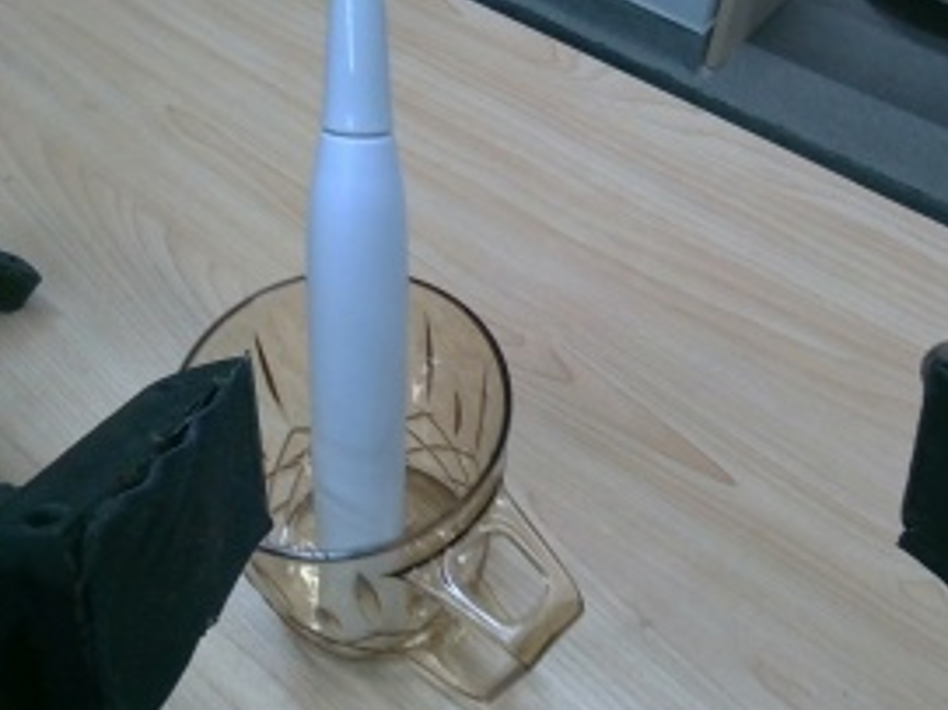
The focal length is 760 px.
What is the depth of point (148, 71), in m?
0.40
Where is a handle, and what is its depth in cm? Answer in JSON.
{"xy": [515, 596], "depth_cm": 24.9}
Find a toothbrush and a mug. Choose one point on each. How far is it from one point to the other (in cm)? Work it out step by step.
Toothbrush: at (358, 274), depth ≈ 17.0 cm
Mug: at (456, 400), depth ≈ 22.3 cm
Gap across the image ≈ 3.7 cm
Depth gap = 22.3 - 17.0 = 5.3 cm
Total distance = sqrt(gap across the image^2 + depth gap^2) = sqrt(3.7^2 + 5.3^2) = 6.5 cm
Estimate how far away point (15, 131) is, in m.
0.36
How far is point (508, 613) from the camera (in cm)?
24.5
